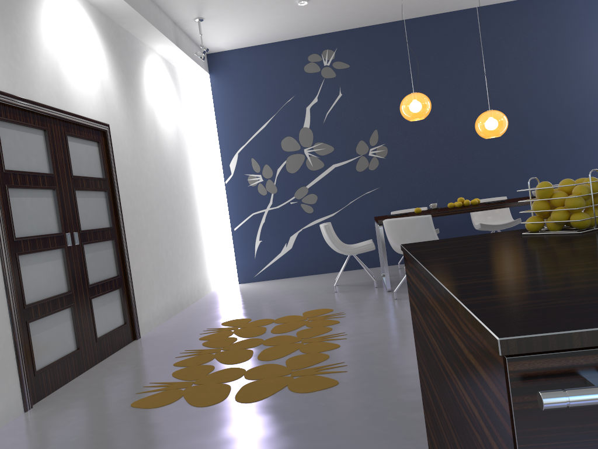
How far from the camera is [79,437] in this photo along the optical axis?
2716mm

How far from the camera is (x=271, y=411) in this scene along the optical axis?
107 inches

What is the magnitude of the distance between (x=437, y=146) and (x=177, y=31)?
3879 millimetres

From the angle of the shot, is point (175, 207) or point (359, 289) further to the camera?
point (175, 207)

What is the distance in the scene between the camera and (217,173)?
26.7 ft

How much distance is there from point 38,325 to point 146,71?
353 cm

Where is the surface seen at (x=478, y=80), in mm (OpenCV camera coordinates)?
(2558, -2042, 7376)

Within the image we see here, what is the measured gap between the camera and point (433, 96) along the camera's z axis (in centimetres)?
746

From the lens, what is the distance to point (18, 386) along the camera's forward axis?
3.21 m

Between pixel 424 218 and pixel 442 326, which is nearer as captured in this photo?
pixel 442 326

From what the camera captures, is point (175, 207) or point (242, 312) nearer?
point (242, 312)

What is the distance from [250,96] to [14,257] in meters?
4.98

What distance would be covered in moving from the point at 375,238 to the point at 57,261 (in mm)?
4784

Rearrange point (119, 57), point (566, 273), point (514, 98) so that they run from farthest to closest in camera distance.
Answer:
point (514, 98) → point (119, 57) → point (566, 273)

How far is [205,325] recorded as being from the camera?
5157mm

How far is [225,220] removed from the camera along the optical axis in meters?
8.17

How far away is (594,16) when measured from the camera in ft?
23.5

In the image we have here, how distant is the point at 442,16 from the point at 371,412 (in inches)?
254

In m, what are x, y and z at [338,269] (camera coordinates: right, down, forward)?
(0.59, 0.67, 7.72)

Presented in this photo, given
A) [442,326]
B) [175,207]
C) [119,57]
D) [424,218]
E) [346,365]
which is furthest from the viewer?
[175,207]

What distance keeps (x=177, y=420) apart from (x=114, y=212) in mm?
2603

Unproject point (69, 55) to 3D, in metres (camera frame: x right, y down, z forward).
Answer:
(-1.93, -1.42, 4.36)

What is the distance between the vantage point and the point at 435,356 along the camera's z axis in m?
1.28
